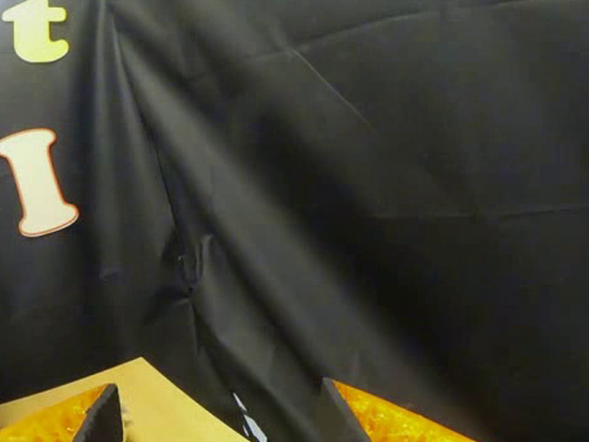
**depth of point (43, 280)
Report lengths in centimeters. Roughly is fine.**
about 88 cm

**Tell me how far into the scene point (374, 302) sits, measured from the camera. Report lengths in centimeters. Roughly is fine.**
about 73 cm

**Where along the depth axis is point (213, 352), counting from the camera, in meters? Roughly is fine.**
about 1.02 m

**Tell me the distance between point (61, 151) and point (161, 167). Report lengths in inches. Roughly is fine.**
about 12 in

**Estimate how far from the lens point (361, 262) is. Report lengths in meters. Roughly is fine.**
about 0.73 m

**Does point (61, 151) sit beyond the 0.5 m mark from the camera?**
yes

